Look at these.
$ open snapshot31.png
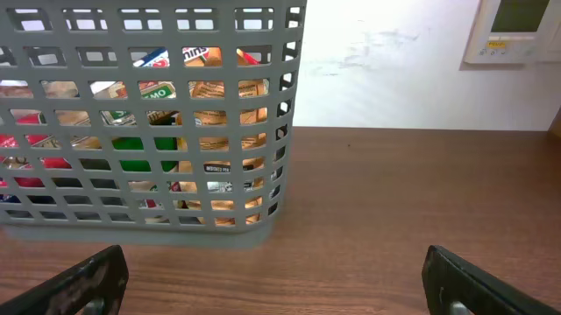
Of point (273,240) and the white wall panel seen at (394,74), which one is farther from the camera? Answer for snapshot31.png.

the white wall panel seen at (394,74)

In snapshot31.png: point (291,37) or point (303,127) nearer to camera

point (291,37)

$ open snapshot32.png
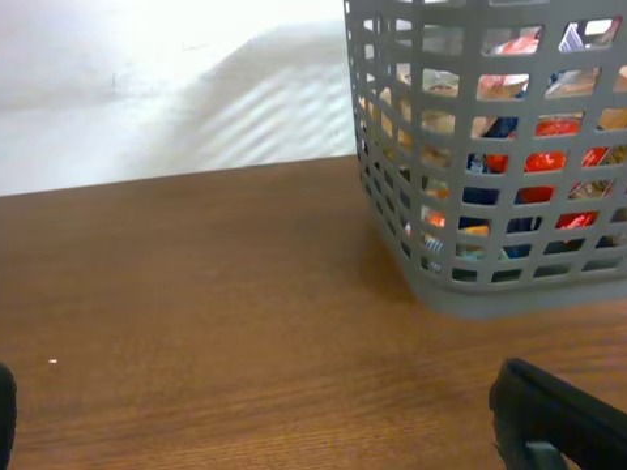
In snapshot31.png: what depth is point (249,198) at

28.0 cm

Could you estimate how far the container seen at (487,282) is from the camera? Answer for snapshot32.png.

31.5 cm

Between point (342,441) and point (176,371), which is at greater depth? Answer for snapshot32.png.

point (176,371)

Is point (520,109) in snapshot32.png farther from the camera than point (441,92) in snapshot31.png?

no

